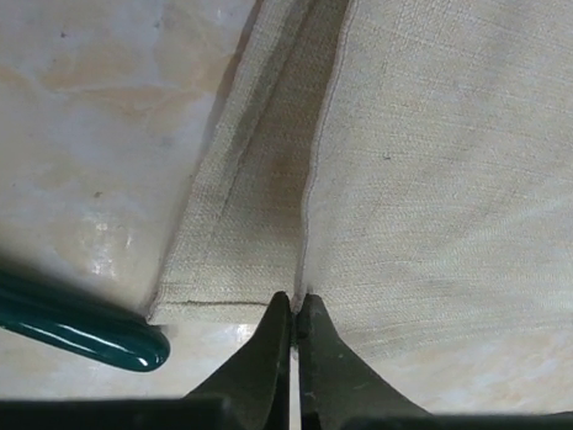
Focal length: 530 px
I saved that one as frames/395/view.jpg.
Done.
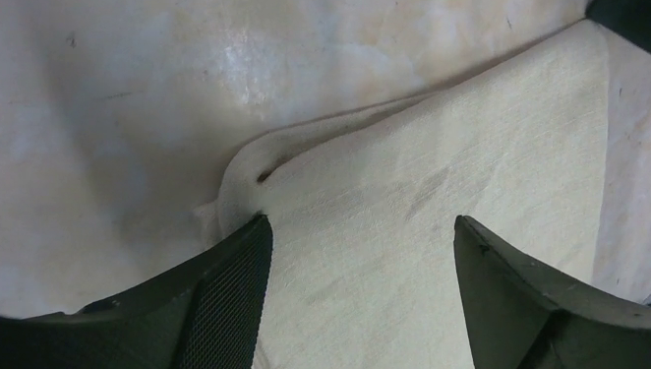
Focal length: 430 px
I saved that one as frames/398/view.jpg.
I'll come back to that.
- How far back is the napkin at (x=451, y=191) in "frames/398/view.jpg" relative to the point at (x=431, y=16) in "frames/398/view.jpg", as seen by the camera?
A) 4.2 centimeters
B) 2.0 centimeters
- A
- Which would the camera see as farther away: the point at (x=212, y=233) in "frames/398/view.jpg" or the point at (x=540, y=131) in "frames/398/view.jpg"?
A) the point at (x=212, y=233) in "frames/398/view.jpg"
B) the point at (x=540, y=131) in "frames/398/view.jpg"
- B
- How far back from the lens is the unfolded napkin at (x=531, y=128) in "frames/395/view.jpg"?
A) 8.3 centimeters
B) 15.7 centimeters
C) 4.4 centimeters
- B
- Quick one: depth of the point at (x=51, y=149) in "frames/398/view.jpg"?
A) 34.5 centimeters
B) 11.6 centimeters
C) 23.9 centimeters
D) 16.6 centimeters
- B
